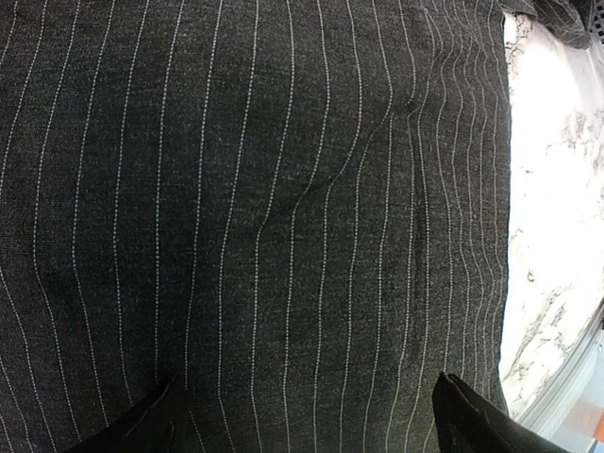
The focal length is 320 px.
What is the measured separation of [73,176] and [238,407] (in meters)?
0.091

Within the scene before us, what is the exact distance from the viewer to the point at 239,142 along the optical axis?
0.091 m

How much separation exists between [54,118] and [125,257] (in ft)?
0.152

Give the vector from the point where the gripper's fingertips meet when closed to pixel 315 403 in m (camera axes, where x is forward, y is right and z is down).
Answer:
(0.017, 0.002, 0.012)

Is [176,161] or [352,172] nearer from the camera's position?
[176,161]

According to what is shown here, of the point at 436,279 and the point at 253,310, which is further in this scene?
the point at 436,279

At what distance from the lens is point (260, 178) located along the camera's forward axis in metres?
0.095

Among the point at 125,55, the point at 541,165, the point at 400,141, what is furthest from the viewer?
the point at 541,165

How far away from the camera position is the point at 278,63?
94 millimetres

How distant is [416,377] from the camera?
0.126 metres

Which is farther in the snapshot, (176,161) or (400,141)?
(400,141)

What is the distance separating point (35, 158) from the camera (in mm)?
66

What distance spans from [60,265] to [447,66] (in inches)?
6.65

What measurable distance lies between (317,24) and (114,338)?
0.124 m

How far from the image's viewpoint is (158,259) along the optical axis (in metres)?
0.085

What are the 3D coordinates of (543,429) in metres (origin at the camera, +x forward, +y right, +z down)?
(0.229, 0.250, 0.209)

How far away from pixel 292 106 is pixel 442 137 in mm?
69

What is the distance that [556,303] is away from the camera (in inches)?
7.74

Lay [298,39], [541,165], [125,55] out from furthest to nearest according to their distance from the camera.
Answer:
[541,165] > [298,39] > [125,55]

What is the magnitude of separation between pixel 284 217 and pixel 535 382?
0.829ft

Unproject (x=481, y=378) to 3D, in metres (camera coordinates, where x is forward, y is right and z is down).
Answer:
(0.143, 0.094, 0.079)

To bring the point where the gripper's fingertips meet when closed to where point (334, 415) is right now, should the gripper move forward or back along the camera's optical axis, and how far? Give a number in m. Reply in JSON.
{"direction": "forward", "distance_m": 0.020}

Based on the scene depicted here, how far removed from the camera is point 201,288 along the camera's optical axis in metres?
0.092

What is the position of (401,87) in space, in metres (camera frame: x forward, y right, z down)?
(0.114, 0.037, -0.058)

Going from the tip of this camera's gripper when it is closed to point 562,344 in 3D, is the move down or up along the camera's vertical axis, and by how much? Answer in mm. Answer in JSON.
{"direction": "down", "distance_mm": 49}

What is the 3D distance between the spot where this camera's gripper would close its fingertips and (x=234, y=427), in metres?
0.033

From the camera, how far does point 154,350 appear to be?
3.41 inches
